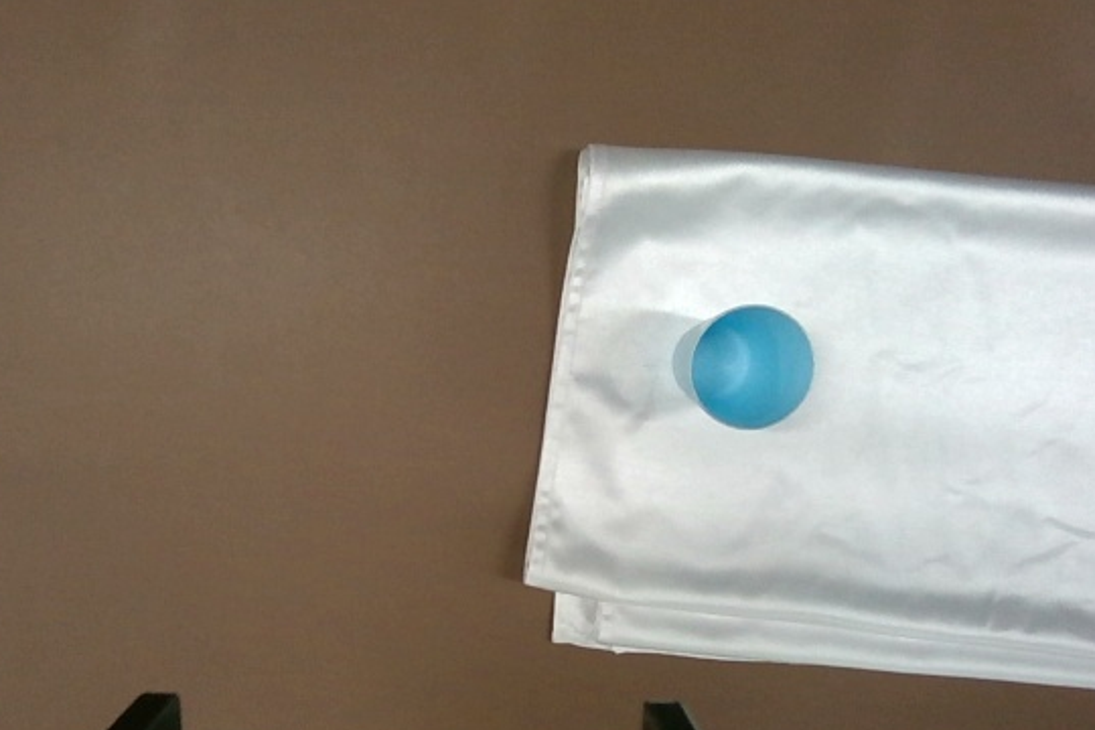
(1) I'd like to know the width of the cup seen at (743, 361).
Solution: 7.4 cm wide.
